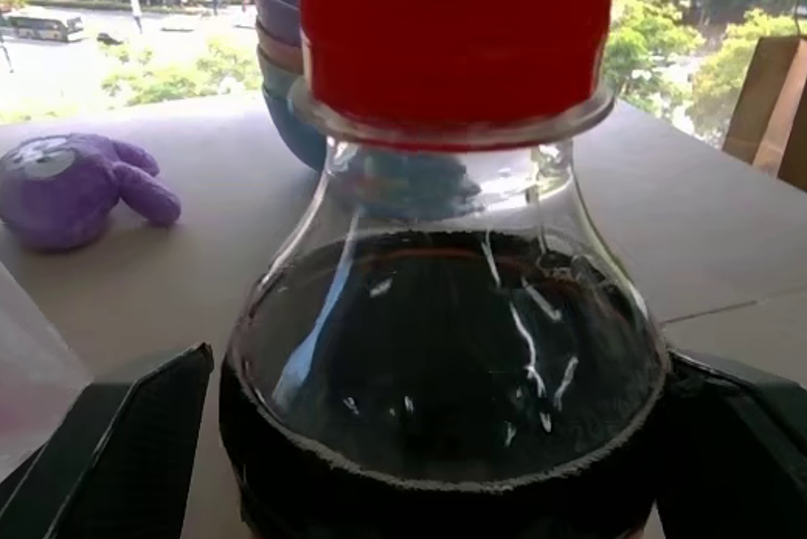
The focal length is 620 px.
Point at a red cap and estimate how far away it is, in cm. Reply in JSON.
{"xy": [438, 25], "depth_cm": 5.6}
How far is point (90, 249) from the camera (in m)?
0.371
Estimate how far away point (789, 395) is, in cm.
6.9
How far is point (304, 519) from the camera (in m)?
0.073
